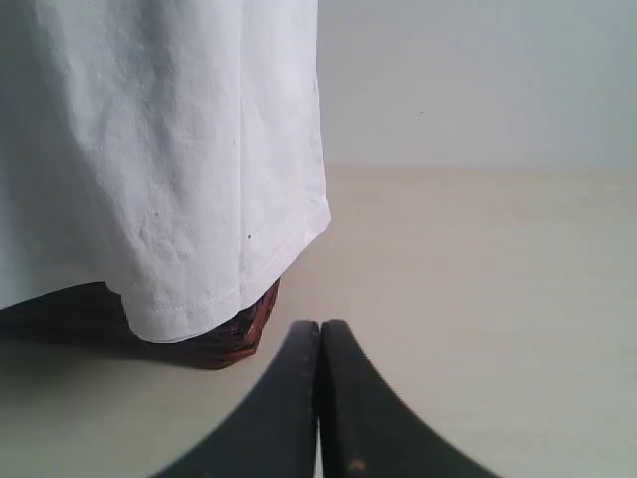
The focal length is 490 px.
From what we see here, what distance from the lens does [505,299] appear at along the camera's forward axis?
1.397ft

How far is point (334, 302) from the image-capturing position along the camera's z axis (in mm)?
412

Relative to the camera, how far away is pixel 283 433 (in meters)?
0.07

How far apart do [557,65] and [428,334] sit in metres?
0.41

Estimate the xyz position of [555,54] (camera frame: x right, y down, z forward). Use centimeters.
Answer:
(29.0, -20.0, 60.2)

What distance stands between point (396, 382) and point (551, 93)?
0.46 m

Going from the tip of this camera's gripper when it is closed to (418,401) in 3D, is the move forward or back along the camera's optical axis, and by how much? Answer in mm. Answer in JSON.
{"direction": "forward", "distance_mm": 213}

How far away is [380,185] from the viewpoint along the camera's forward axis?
24.07 inches

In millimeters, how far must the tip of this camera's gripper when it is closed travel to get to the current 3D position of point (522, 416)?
262

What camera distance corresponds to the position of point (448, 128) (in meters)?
0.64

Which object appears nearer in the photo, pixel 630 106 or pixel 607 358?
pixel 607 358

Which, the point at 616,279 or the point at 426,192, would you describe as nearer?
the point at 616,279

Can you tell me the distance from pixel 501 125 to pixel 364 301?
361 millimetres

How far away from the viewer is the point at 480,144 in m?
0.66

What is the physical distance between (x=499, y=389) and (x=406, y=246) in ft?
0.57

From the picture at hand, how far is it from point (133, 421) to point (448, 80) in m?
0.51

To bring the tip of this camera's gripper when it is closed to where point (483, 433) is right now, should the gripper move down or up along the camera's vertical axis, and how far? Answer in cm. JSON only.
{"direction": "down", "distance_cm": 10.2}

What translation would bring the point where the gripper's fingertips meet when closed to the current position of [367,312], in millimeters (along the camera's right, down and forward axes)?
(41, 44, 288)

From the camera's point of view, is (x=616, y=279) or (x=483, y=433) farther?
(x=616, y=279)

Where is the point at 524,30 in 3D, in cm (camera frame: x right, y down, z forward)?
(24.4, -22.2, 58.4)

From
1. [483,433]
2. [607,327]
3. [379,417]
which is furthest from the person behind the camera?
[607,327]

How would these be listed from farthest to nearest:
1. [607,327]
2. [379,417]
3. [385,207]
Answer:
[385,207]
[607,327]
[379,417]

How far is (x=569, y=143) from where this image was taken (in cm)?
66.3

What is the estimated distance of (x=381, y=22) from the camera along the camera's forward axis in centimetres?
57.5

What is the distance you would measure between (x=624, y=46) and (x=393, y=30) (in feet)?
0.93

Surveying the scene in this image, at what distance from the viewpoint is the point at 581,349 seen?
37.8cm

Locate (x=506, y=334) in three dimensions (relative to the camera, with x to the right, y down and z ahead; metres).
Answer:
(0.149, 0.091, 0.389)
